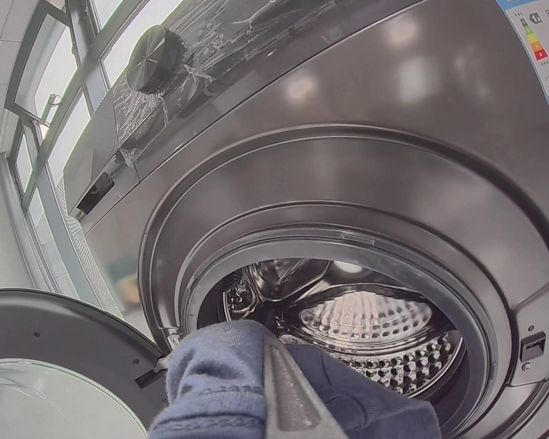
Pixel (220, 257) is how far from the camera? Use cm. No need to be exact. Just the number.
21
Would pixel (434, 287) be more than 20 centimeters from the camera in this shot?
No.
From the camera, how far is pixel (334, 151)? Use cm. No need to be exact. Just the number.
14
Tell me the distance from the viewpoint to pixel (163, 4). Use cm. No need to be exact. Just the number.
95
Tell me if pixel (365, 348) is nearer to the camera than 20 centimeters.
No.
